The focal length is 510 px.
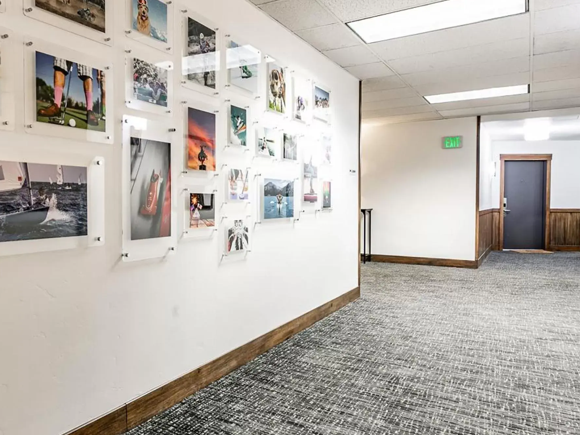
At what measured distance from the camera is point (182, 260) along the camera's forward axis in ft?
8.89

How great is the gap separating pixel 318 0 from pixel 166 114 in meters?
1.51

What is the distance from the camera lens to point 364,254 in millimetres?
9076

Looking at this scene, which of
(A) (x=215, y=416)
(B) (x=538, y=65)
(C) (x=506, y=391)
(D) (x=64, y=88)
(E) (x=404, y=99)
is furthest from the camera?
(E) (x=404, y=99)

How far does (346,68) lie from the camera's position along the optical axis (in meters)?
5.20

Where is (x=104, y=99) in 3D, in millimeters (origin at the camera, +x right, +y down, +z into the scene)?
(-802, -511, 2168)

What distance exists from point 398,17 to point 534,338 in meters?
2.62

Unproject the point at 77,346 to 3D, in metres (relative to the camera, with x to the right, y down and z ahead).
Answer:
(-0.89, 0.54, 2.02)

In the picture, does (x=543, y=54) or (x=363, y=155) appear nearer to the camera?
(x=543, y=54)

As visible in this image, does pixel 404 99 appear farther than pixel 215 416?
Yes

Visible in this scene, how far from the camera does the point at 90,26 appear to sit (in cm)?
211

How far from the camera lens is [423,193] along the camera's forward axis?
8.79 meters

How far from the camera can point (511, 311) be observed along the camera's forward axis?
5.17m

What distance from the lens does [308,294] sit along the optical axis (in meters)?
4.40

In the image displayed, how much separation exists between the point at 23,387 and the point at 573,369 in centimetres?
323

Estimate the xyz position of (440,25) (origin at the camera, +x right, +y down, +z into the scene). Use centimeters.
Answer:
(110, -142, 417)

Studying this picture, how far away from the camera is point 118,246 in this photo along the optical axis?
2.24m

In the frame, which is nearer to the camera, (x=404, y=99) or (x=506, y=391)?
(x=506, y=391)

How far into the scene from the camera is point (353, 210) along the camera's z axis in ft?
18.4

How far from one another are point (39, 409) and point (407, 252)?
300 inches

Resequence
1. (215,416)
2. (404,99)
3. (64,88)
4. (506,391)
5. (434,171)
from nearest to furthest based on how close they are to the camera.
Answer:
(64,88) → (215,416) → (506,391) → (404,99) → (434,171)

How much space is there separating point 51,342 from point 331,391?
161 cm

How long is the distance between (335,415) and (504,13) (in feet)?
10.1
